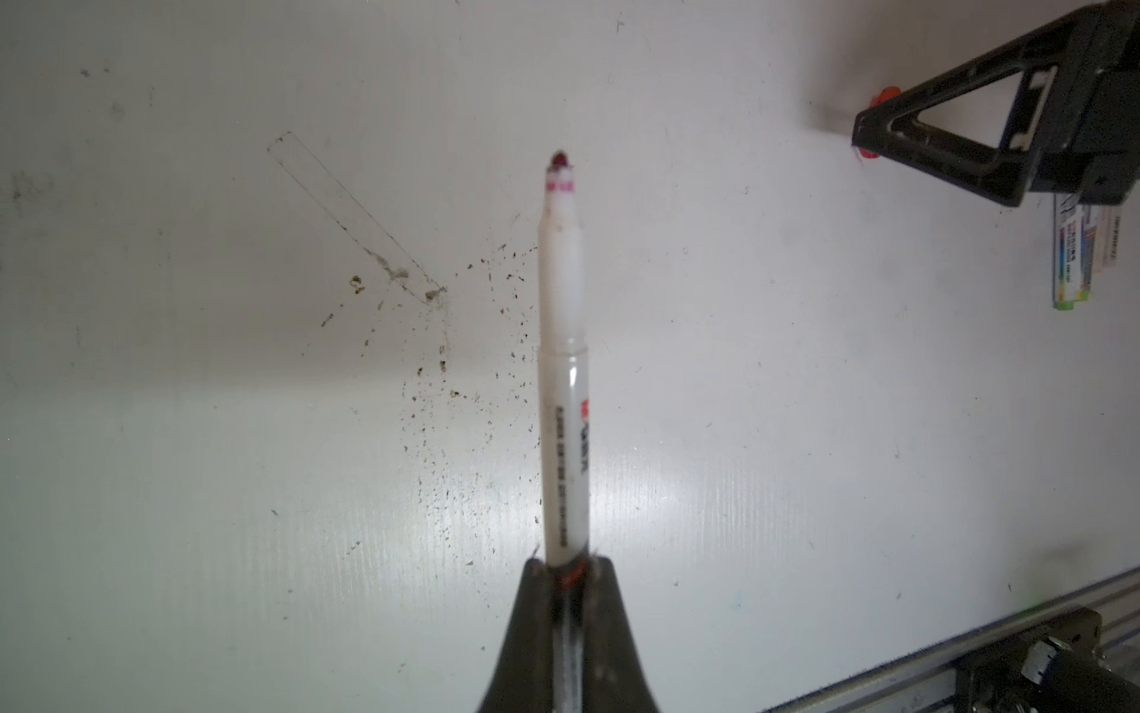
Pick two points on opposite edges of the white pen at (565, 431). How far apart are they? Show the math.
Physical size ≈ 1.0 cm
Endpoints: (540, 433), (588, 431)
Size in the image = √((588 − 540)² + (433 − 431)²) = 48 px
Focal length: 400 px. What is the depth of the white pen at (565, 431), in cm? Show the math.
Depth = focal length × physical size ÷ size in the image = 400 × 1.0 ÷ 48 = 8.3 cm
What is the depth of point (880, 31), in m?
0.26
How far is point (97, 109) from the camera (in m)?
0.15
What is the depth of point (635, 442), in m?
0.22
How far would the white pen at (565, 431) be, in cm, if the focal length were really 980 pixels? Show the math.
Depth = focal length × physical size ÷ size in the image = 980 × 1.0 ÷ 48 = 20.4 cm
